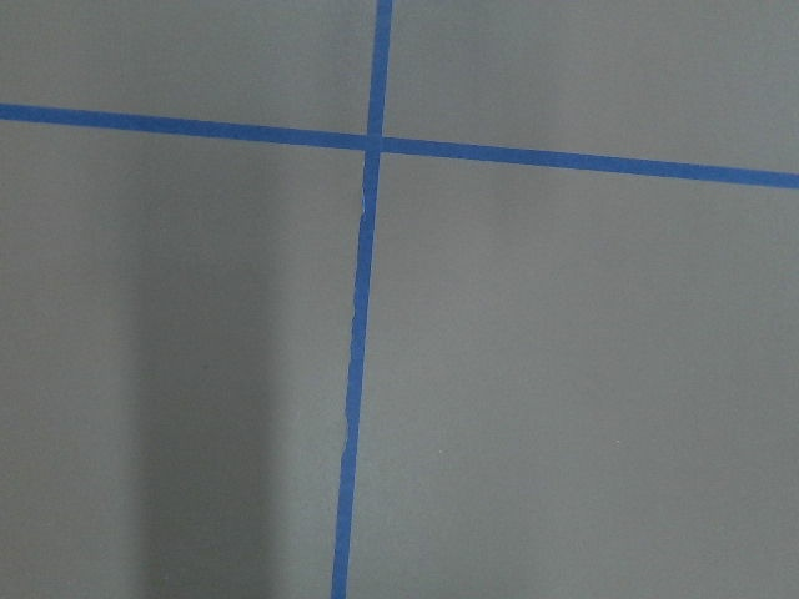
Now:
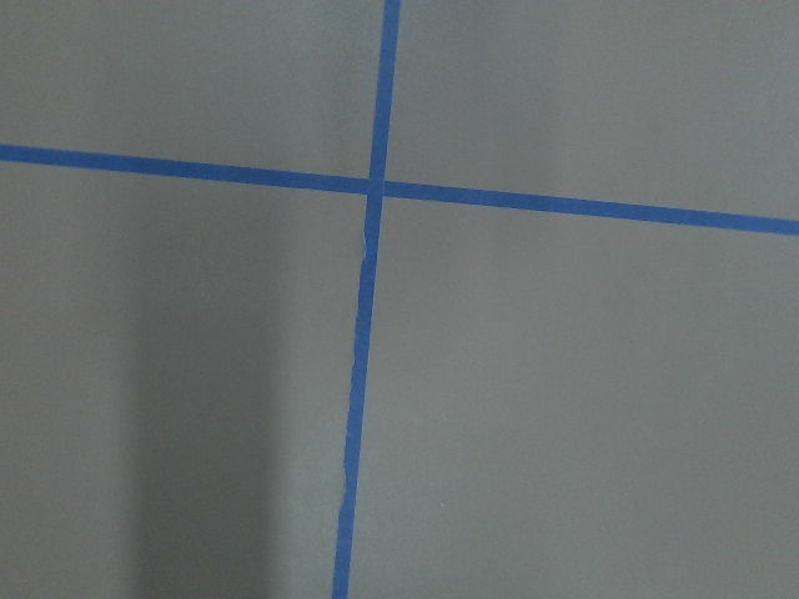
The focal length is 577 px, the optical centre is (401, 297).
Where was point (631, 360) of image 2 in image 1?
[626, 312]
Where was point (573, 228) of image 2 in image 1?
[569, 183]
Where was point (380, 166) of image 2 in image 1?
[377, 122]
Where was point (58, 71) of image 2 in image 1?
[58, 31]
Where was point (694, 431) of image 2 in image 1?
[688, 381]
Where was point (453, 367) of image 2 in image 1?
[452, 320]
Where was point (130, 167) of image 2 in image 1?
[132, 125]
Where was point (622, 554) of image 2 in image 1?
[617, 502]
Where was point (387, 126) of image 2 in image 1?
[384, 82]
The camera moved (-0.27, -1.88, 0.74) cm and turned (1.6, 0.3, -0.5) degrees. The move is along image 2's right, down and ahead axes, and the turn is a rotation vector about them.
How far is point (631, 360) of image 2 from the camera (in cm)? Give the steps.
Match in image 1: (626, 312)
Lens distortion: small
With the camera's turn undone = (626, 312) rotated by (-1.6, -0.3, 0.5) degrees = (623, 330)
Disparity in y = 330 - 360 = -30 px
Pixels from centre = 330 - 297 = 33 px
Depth = (focal length · move down - pixels from centre · move ahead) / disparity = (577 · (-1.88) - 33 · 0.74) / (-30) = (-1084.76 - 24.42) / (-30) = -1109.18 / (-30) = 37.0 cm
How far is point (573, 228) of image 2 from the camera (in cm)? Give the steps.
Match in image 1: (569, 183)
Lens distortion: small
With the camera's turn undone = (569, 183) rotated by (-1.6, -0.3, 0.5) degrees = (566, 201)
Disparity in y = 201 - 228 = -27 px
Pixels from centre = 201 - 297 = -96 px
Depth = (focal length · move down - pixels from centre · move ahead) / disparity = (577 · (-1.88) - (-96) · 0.74) / (-27) = (-1084.76 - (-71.04)) / (-27) = -1013.72 / (-27) = 37.5 cm
